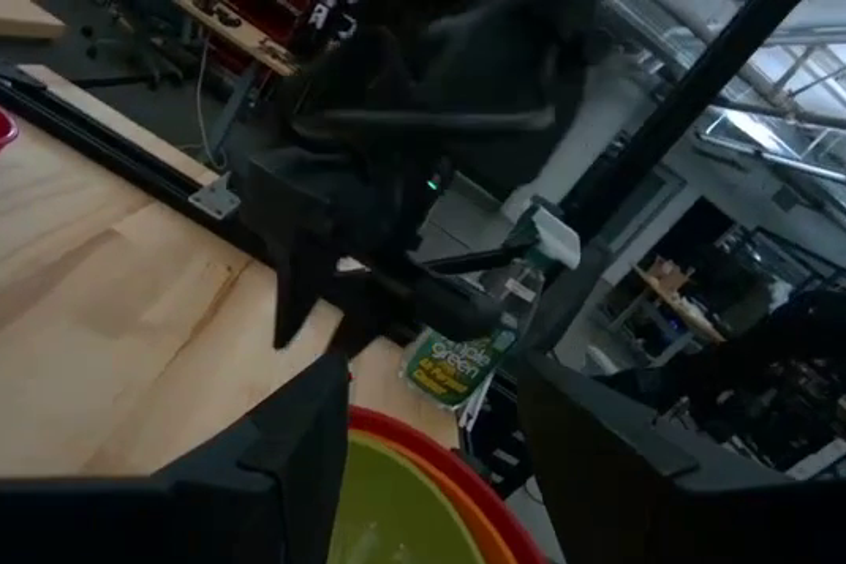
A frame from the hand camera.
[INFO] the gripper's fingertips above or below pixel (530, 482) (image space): above
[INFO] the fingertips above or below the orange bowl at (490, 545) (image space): above
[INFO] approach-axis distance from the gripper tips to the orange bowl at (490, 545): 174 millimeters
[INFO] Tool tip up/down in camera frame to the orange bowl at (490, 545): down
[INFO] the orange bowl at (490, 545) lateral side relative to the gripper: right
